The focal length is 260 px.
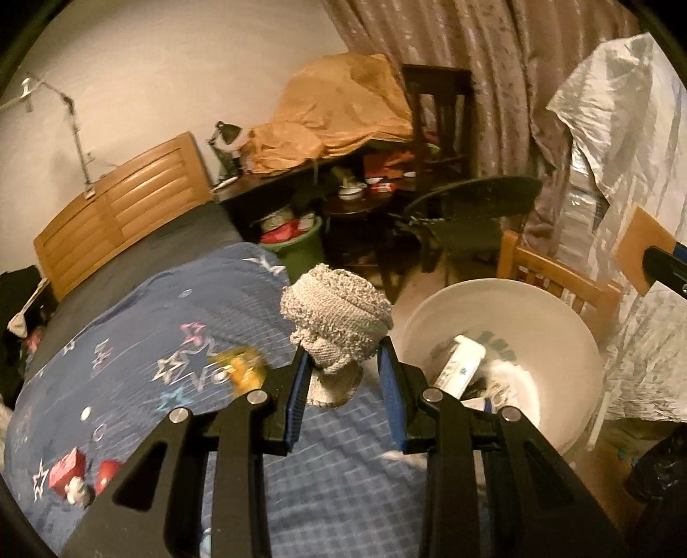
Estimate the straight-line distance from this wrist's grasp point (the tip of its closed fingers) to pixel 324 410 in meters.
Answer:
0.16

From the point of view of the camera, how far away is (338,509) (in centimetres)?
16.3

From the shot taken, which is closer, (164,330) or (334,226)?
(164,330)

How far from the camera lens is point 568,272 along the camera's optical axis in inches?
13.22

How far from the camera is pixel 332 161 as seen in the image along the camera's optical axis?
119.1 centimetres

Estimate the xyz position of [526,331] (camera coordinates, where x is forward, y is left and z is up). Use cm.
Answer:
(32.4, -26.9, -7.2)

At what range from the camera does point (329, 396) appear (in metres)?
0.13

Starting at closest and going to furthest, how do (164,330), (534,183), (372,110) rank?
(164,330) → (534,183) → (372,110)

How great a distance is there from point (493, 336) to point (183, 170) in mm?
1823

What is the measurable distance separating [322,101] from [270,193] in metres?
0.63

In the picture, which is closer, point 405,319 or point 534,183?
point 534,183

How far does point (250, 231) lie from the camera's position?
4.063 feet

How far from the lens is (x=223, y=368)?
0.30 metres

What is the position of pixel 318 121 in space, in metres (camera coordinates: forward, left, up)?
(1.272, 0.154, 0.901)

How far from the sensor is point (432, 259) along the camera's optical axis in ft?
4.25

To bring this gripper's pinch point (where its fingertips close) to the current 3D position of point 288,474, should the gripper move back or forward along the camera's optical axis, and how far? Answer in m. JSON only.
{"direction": "forward", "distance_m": 0.068}

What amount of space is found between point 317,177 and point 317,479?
116.0 cm

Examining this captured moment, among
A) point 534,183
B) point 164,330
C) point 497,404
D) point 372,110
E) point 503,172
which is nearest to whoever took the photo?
point 497,404

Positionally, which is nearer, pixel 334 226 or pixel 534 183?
pixel 534 183

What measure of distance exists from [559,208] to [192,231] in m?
1.56

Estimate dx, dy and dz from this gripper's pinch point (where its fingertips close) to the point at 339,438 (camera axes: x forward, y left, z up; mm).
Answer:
(95, 7, -116)

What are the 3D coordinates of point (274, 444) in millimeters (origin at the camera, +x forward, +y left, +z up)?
(65, 21, -48)

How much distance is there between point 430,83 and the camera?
768 mm

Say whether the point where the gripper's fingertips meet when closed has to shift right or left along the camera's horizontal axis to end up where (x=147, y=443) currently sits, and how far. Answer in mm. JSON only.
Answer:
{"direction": "left", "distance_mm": 59}

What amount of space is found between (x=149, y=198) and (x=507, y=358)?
1916 millimetres

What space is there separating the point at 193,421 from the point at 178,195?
1797 millimetres

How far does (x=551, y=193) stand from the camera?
769 millimetres
